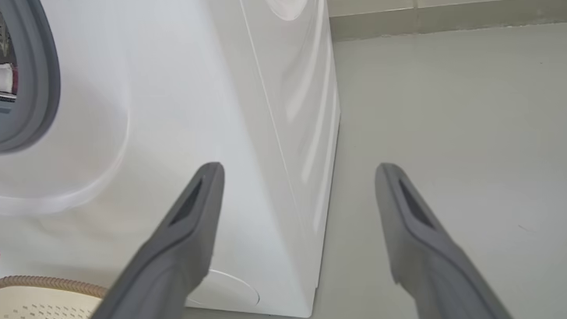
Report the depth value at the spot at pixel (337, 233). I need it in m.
About 0.594 meters.
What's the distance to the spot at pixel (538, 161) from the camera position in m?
0.613 meters, roughly.
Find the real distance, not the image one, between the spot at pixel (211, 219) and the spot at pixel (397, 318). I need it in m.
It's about 0.459 meters.
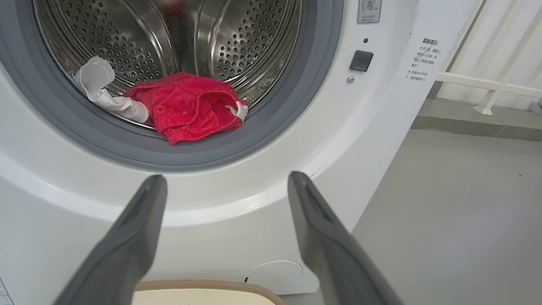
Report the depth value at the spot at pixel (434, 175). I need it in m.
About 1.184 meters.
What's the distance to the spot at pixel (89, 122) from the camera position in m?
0.321 meters, roughly.
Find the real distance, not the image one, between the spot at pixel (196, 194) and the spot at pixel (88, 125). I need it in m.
It's about 0.160 meters.
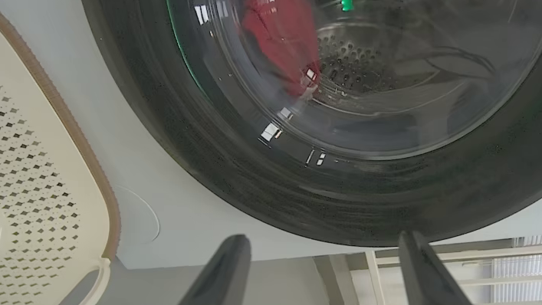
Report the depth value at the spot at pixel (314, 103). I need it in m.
About 0.440 meters.
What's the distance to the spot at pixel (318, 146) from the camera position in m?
0.428 meters, roughly.
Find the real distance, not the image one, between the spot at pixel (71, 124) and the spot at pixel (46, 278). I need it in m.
It's about 0.176 meters.
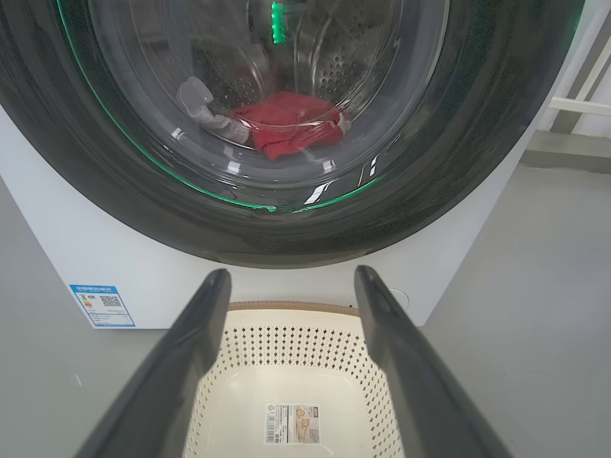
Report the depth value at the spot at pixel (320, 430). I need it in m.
About 0.430 meters.
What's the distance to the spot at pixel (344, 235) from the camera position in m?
0.376 meters, roughly.
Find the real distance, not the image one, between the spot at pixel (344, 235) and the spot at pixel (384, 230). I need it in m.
It's about 0.048 meters.
